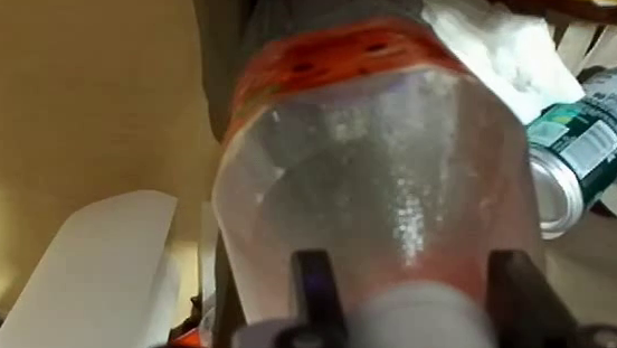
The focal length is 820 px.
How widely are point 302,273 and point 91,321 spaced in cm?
42.3

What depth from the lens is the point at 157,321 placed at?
2.012 feet

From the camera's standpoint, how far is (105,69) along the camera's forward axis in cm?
65.8

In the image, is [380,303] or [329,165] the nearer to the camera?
[380,303]

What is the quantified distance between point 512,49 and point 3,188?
456mm

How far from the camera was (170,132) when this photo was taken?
0.68 metres

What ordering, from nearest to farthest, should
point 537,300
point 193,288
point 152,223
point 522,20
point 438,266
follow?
point 537,300
point 438,266
point 522,20
point 152,223
point 193,288

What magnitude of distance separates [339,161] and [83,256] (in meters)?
0.48

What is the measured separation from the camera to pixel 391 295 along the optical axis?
0.515ft

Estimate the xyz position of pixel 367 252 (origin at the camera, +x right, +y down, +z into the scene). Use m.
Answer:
(0.012, 0.016, 0.171)

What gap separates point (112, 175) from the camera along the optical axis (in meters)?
0.69

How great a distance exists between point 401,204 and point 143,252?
0.49 meters

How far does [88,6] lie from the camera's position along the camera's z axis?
639 millimetres

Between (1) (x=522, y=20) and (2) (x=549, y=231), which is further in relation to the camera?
(2) (x=549, y=231)

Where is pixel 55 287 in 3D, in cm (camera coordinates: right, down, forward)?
(-18.5, 8.2, 58.5)

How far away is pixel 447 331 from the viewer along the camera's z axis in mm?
148

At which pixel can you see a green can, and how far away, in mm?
[598,139], 447 mm

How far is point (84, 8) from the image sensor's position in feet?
2.10
